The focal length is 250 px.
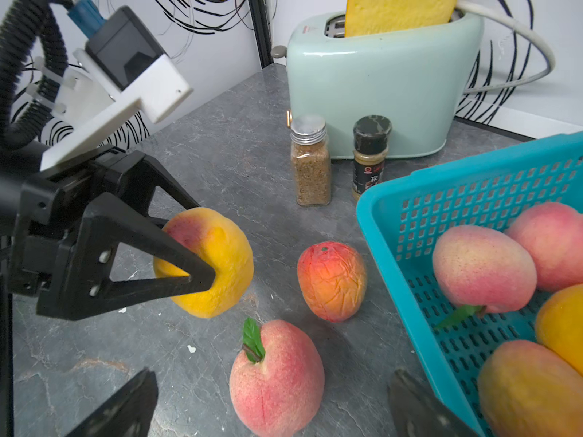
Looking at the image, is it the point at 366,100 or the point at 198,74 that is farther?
the point at 198,74

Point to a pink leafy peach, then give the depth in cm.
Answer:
(281,389), 18.0 cm

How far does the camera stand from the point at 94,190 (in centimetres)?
14.4

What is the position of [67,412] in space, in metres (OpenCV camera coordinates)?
(-0.240, 0.195, 0.243)

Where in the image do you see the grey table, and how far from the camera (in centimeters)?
[225, 152], 47.8 centimeters

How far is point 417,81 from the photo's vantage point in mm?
301

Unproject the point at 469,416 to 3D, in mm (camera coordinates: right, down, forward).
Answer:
(91, 95, 134)

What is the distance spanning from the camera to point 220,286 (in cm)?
16.6

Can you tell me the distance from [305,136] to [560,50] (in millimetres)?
378

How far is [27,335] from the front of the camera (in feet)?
0.978

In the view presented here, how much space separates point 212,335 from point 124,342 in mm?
113

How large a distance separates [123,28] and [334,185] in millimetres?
311

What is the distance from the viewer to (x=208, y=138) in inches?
20.27

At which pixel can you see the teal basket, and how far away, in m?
(458, 177), 0.234 m

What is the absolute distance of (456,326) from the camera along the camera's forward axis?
0.253 metres

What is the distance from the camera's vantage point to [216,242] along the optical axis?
164 mm

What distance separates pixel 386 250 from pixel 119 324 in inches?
12.78

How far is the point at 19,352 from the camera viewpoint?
28.6cm

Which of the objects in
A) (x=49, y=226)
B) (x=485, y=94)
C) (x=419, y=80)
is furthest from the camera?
(x=485, y=94)

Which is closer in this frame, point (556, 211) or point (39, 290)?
point (39, 290)
